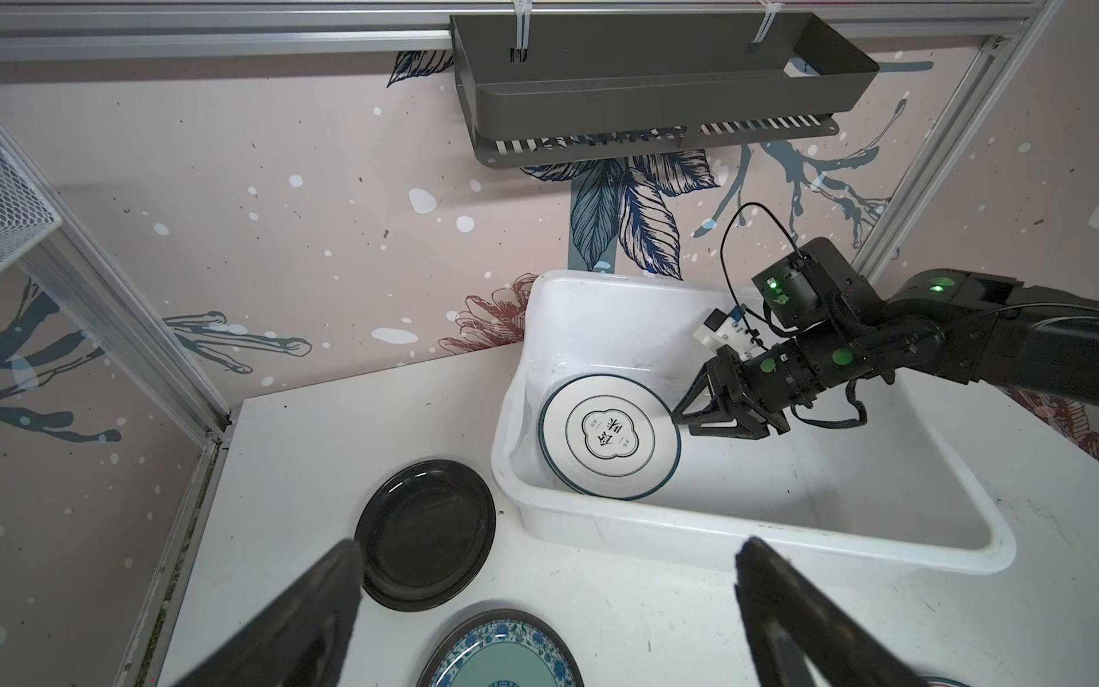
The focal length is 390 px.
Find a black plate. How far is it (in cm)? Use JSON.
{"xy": [425, 530], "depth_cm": 43.1}
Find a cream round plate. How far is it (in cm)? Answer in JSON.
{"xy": [608, 435], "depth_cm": 51.6}
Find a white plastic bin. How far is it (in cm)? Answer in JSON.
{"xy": [868, 502], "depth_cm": 42.1}
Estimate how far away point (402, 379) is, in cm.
58.9
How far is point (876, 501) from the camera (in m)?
0.411
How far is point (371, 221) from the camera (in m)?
0.482
